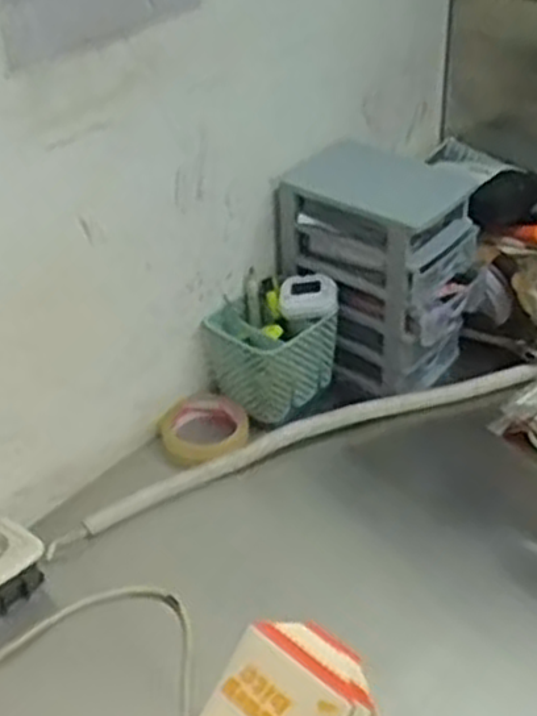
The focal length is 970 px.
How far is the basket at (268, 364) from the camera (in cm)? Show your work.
Opposite edges: (205, 363), (334, 363)
Actual size ≈ 15.2 cm
Size in pixels = 334 - 205 = 129 px
Distance = focal length × actual size / size in pixels = 970 × 15.2 / 129 = 114.3 cm
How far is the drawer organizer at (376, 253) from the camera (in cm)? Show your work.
Opposite edges: (373, 146), (373, 396)
Actual size ≈ 29.9 cm
Size in pixels = 396 - 146 = 250 px
Distance = focal length × actual size / size in pixels = 970 × 29.9 / 250 = 116.0 cm
